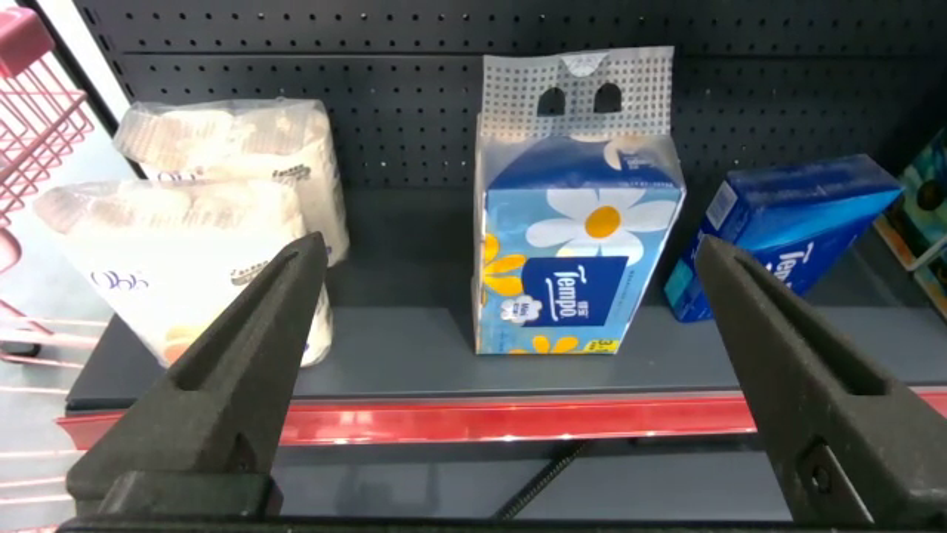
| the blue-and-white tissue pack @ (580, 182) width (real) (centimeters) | 13.7 |
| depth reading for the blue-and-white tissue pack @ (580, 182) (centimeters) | 31.6 |
